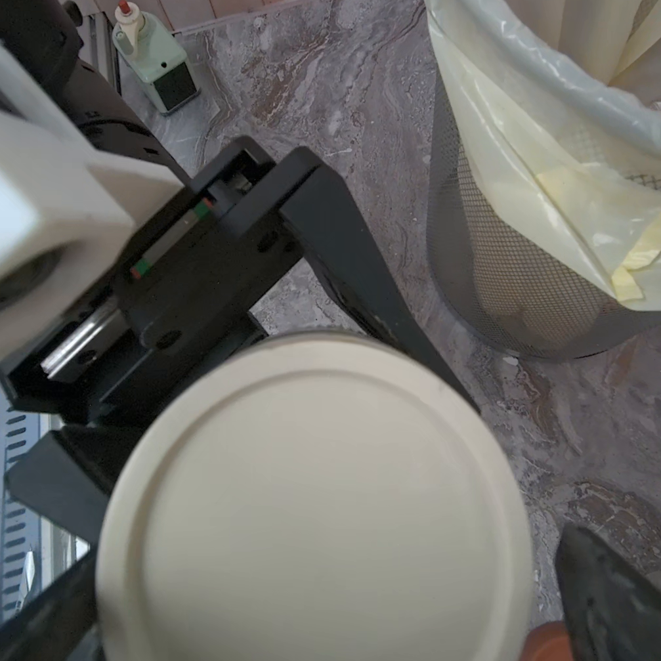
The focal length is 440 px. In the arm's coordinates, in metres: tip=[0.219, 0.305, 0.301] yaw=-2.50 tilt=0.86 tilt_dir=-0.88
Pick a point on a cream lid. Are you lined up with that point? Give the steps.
Cream lid: at (313, 530)
Spot straight below the gripper: (355, 556)
Error right in the picture ≈ -0.007 m
Error up in the picture ≈ 0.006 m
Picture right, in the arm's axes = (cos(yaw), sin(yaw)) = (cos(-2.50), sin(-2.50)) = (-0.801, -0.598)
Picture up, in the arm's axes = (-sin(yaw), cos(yaw)) = (0.598, -0.801)
Move = error right * picture right + error up * picture up = -0.007 * (-0.801, -0.598) + 0.006 * (0.598, -0.801) = (0.009, -0.001) m
Target = tip + move = (0.219, 0.305) + (0.009, -0.001) = (0.228, 0.304) m
Length of the move = sqrt(0.009^2 + (-0.001)^2) = 0.009 m
Lined up (within 0.02 m)? 0.009 < 0.02, so yes
